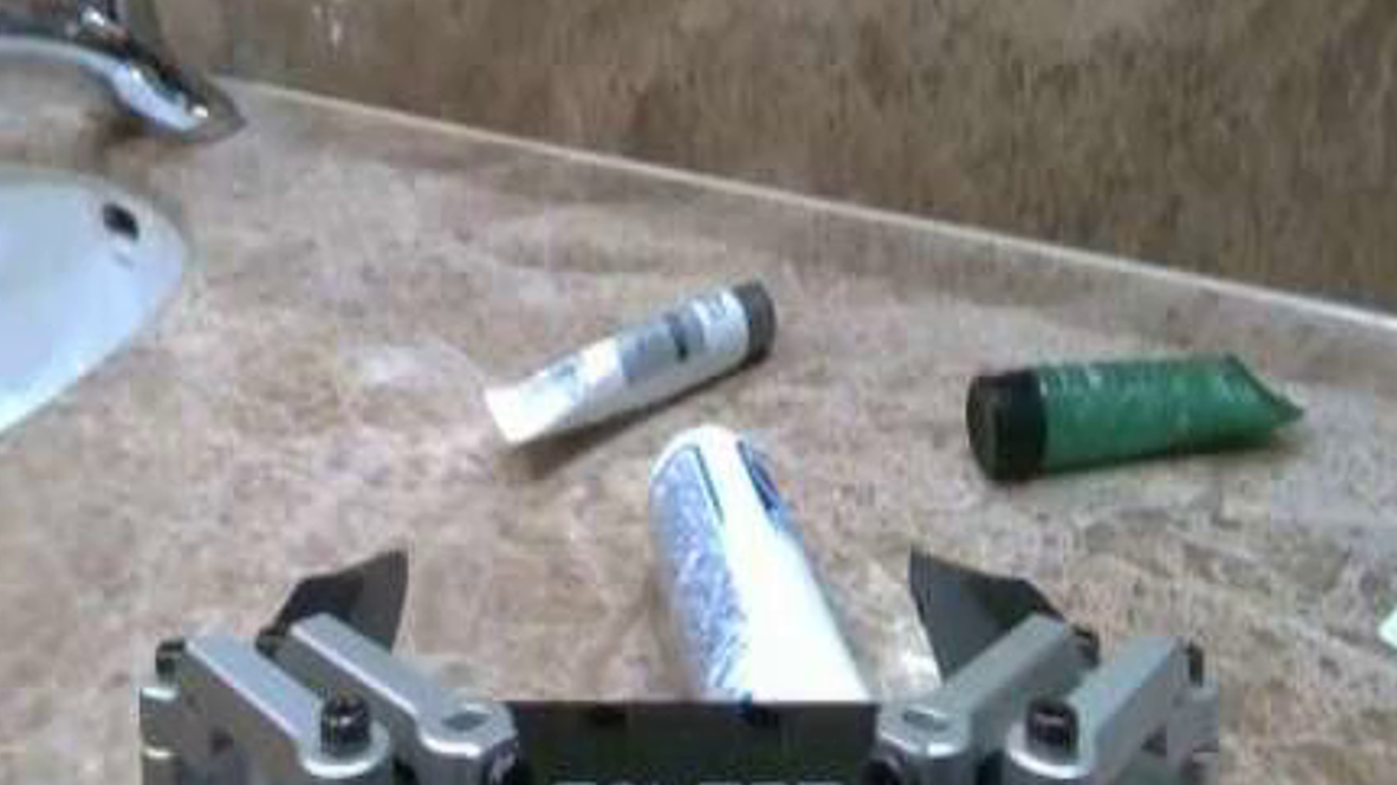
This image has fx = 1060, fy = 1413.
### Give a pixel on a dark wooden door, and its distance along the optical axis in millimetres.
I can't find the dark wooden door in this picture.

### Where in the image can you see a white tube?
(x=734, y=572)

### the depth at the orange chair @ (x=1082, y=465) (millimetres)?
I can't tell, because I don't see any orange chair.

